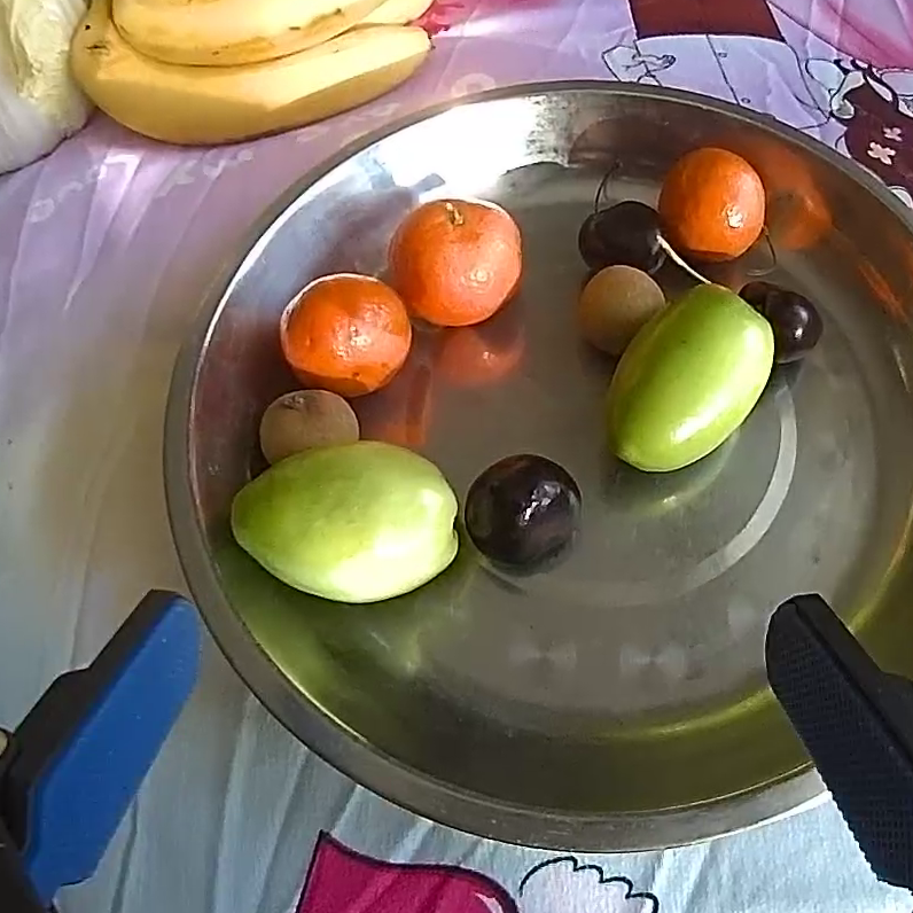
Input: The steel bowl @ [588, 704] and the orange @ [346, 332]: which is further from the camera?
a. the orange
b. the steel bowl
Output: a.
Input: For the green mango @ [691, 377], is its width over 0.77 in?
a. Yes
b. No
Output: a.
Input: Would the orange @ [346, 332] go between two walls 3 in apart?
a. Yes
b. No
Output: a.
